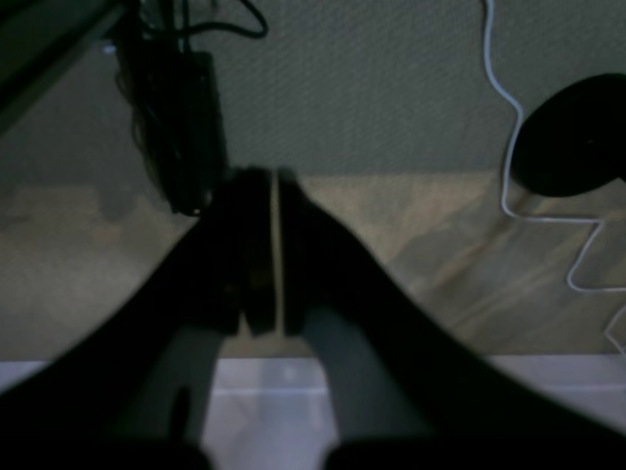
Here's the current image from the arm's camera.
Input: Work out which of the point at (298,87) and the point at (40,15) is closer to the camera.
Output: The point at (298,87) and the point at (40,15) differ in depth, and the closer of them is the point at (40,15).
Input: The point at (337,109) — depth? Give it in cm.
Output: Relative to the camera, the point at (337,109) sits at a depth of 63.1 cm.
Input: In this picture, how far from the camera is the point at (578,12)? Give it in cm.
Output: The range from the camera to the point at (578,12) is 57.8 cm.
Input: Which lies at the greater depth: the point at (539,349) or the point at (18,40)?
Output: Looking at the point at (539,349) and the point at (18,40), the one further back is the point at (539,349).
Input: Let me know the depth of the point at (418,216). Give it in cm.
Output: The point at (418,216) appears at a camera distance of 81.2 cm.
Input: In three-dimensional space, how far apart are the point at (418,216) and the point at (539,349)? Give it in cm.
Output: The 3D distance between the point at (418,216) and the point at (539,349) comes to 65.6 cm.
